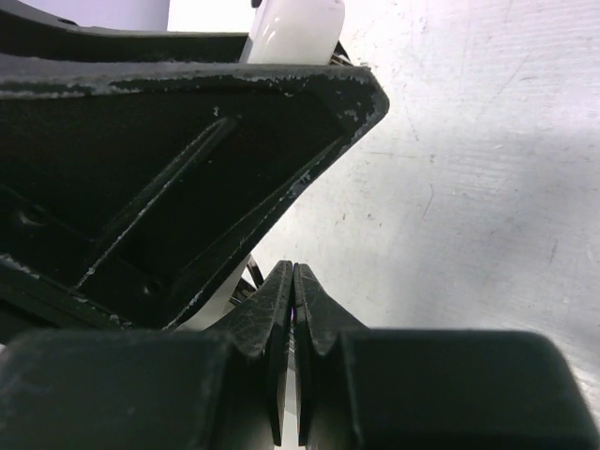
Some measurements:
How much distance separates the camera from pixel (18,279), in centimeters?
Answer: 7.4 cm.
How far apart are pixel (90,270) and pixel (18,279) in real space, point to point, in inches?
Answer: 0.5 in.
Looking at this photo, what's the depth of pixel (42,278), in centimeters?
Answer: 7.4 cm.
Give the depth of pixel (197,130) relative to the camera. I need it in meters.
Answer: 0.079 m.
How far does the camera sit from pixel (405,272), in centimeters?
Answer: 22.5 cm.
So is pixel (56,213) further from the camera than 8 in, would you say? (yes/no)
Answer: No.
